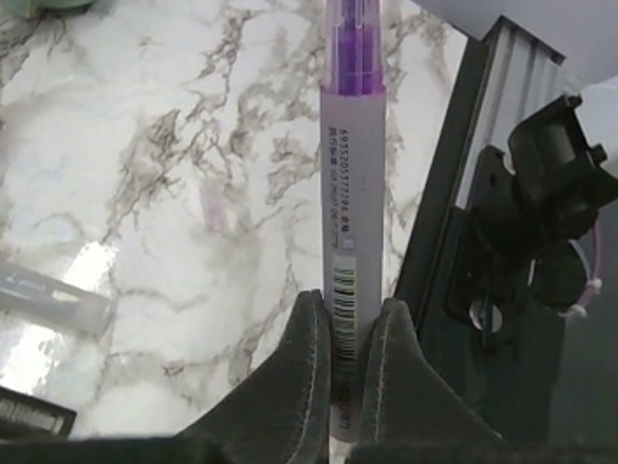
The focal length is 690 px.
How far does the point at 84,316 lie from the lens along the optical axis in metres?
0.420

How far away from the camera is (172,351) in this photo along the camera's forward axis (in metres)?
0.438

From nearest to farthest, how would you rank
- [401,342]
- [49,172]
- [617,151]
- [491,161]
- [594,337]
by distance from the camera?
[401,342]
[617,151]
[49,172]
[594,337]
[491,161]

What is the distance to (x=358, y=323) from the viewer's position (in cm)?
12.2

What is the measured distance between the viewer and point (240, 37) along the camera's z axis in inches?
23.60

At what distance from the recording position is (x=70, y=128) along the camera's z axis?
1.612 ft

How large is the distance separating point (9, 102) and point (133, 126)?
8.0 centimetres

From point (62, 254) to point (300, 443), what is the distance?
399 millimetres

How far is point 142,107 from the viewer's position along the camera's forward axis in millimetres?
522

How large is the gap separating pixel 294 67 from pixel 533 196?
0.243m

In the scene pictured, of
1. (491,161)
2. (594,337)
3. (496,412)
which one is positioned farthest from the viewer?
(491,161)

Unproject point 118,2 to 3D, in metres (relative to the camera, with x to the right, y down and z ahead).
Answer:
(-0.150, -0.183, 0.565)

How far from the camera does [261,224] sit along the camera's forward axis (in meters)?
0.510

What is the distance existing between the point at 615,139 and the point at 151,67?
34.8cm

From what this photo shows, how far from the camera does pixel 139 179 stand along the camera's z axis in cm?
49.1

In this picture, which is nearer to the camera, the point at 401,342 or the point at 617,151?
the point at 401,342

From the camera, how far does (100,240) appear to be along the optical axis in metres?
0.457

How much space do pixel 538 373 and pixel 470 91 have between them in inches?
11.95

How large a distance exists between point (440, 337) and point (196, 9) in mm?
341

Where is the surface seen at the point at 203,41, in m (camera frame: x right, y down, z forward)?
(-0.085, -0.158, 0.580)

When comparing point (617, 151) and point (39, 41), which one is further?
point (39, 41)

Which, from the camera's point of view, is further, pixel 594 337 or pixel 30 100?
pixel 594 337

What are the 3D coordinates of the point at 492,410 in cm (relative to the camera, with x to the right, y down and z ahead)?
(13.7, 13.4, 50.0)
